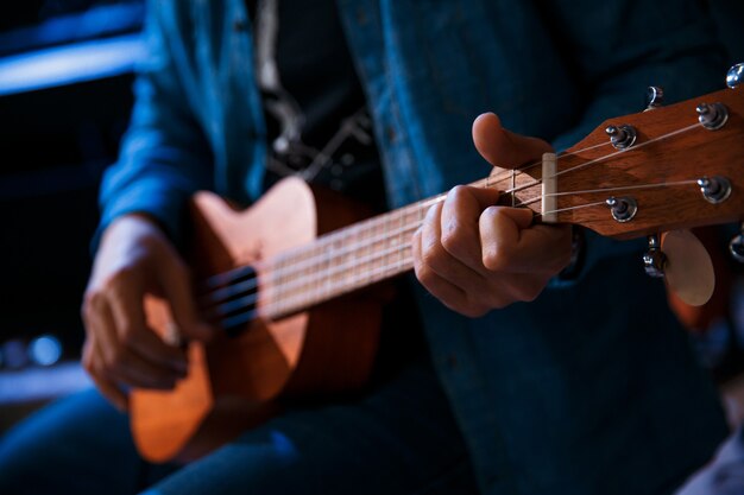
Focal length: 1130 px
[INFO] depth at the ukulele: 75.5 centimeters
